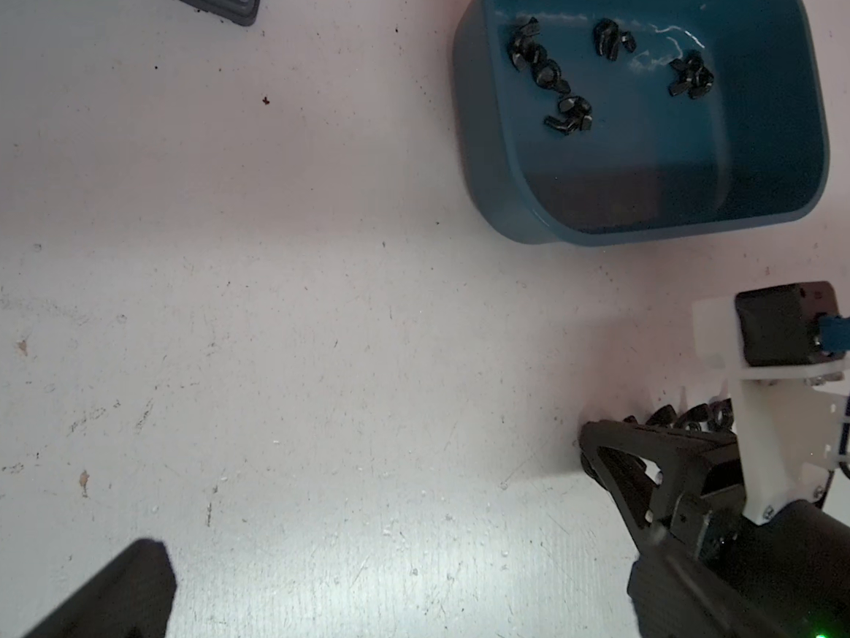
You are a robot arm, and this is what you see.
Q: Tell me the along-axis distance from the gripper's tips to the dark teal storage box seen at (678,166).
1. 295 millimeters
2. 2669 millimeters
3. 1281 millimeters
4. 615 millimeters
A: 1
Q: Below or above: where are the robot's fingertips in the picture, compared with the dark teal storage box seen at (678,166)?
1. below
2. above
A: 1
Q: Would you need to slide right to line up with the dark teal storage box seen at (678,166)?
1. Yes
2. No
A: 1
